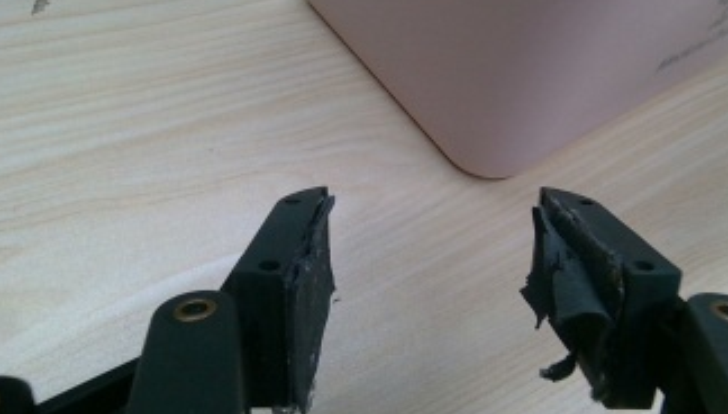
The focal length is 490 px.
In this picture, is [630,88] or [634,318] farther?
[630,88]

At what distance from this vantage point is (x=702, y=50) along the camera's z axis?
197 mm

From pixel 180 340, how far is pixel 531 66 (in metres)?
0.117

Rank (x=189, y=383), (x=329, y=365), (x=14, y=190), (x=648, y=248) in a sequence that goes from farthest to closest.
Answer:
(x=14, y=190)
(x=329, y=365)
(x=648, y=248)
(x=189, y=383)

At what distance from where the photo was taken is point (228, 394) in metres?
0.055

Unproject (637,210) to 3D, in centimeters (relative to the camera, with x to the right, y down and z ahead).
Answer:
(10.6, 0.1, 18.3)

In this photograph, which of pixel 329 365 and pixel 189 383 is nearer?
pixel 189 383

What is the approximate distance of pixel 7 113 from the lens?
0.187 m

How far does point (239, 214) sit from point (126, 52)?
0.314ft

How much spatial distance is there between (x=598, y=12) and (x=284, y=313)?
0.360 feet

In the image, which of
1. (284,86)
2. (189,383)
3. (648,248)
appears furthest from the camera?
(284,86)

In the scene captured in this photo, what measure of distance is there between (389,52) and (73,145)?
0.121 m

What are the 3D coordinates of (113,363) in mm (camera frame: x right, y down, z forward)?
(-71, 44, 143)

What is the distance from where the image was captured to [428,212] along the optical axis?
0.176m

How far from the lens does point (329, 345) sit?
5.85 inches

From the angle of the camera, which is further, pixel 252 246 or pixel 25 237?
pixel 25 237

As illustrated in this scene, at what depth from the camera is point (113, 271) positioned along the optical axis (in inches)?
6.18

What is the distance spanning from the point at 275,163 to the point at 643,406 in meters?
0.141

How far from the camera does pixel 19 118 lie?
18.7cm

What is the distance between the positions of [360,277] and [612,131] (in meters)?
0.129

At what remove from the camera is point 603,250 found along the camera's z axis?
7.8cm

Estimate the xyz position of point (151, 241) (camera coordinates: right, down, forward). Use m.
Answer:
(-0.069, 0.011, 0.163)

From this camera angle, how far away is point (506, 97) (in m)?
0.148
